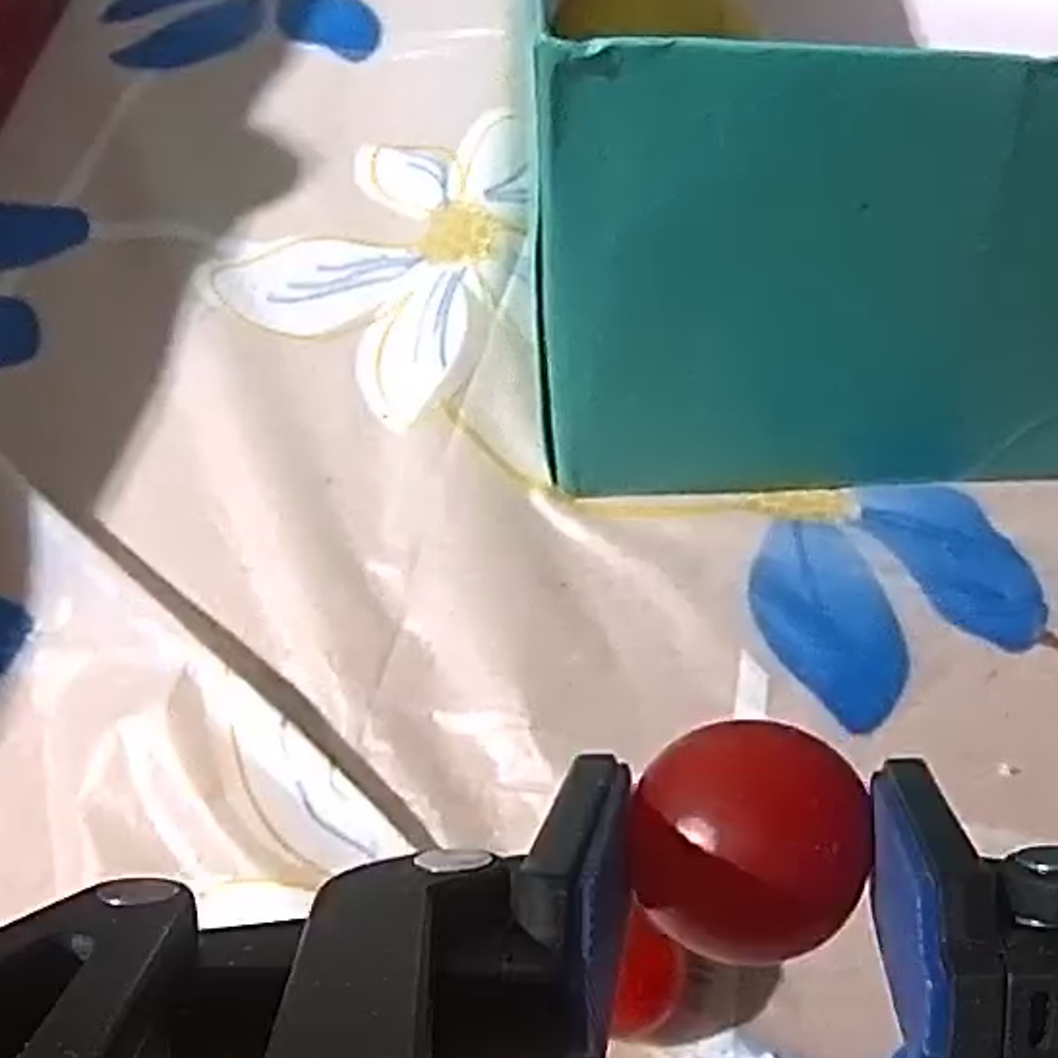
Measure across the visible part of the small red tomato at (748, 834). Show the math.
Real size ~ 2.4 cm
Edge pixels: (748, 720), (748, 964)
Size in the image = 964 - 720 = 244 px
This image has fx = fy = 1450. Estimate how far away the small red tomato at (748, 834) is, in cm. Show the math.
Depth = focal length * real size / size in the image = 1450 * 2.4 / 244 = 14.3 cm
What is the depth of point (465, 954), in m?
0.097
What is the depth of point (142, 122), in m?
0.365
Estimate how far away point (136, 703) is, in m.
0.250
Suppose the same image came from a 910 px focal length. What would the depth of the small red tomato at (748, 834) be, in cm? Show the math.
Depth = focal length * real size / size in the image = 910 * 2.4 / 244 = 9.0 cm
